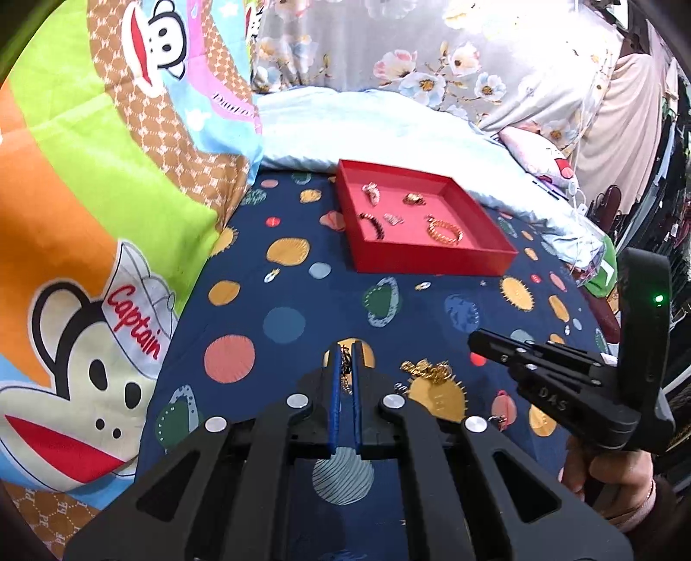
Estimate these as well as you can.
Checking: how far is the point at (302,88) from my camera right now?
87.8 cm
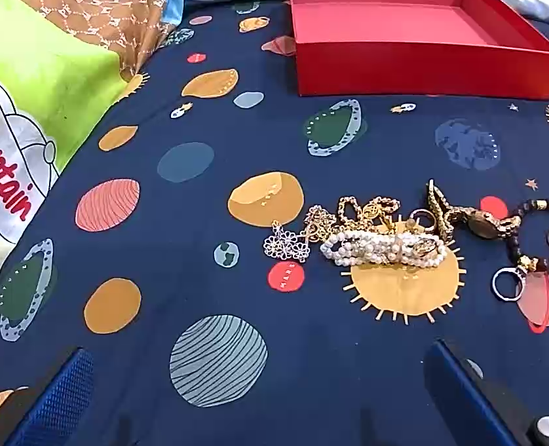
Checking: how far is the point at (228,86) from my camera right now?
33.8 cm
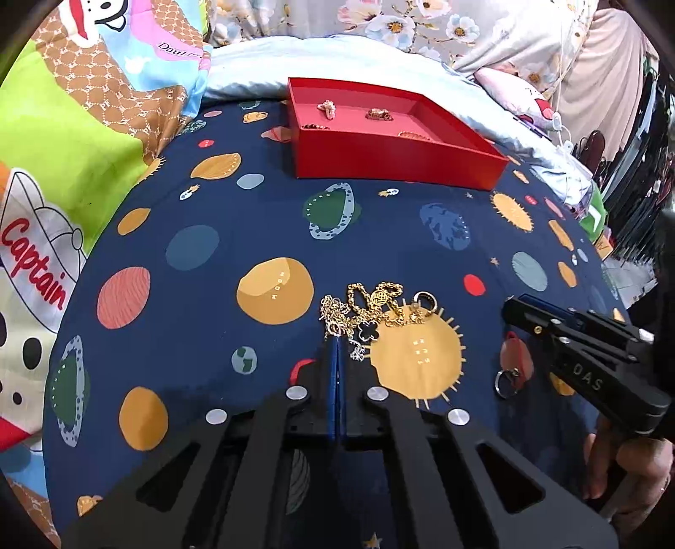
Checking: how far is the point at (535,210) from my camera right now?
28.2 cm
